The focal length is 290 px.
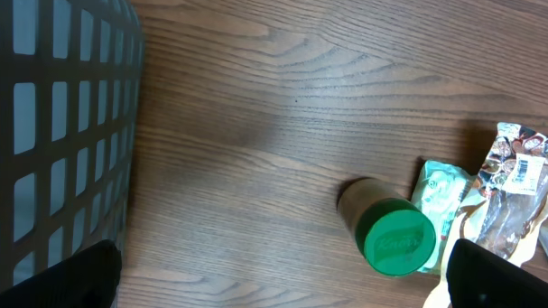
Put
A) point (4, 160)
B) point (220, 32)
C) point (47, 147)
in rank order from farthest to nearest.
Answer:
point (220, 32) → point (47, 147) → point (4, 160)

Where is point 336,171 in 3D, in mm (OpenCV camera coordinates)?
(69, 19, 326)

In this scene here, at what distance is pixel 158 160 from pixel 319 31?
8.32 inches

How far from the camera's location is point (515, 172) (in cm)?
28.2

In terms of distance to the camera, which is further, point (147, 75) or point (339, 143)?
point (339, 143)

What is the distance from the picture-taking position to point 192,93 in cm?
29.6

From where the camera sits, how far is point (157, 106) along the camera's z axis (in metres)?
0.30

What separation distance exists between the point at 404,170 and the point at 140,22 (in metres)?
0.31

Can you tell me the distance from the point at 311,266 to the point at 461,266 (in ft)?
0.94

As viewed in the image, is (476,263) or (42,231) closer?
(476,263)

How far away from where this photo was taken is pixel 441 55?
0.30 m

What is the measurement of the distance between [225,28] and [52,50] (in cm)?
18.6

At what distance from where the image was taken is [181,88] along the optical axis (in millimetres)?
294

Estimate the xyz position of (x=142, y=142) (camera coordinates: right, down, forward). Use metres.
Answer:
(-0.137, -0.012, 0.304)

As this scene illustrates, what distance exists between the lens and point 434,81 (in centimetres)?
30.9

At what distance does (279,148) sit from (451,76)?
200 mm

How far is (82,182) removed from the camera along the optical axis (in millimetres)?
172

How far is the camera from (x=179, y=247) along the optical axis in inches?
13.21

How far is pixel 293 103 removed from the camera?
1.000 ft

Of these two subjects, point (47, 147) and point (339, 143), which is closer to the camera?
point (47, 147)

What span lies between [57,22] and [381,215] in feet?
0.82

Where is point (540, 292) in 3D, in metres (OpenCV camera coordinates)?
(0.059, 0.031, 0.064)

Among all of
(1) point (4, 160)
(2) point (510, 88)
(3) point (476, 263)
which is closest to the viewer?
(3) point (476, 263)
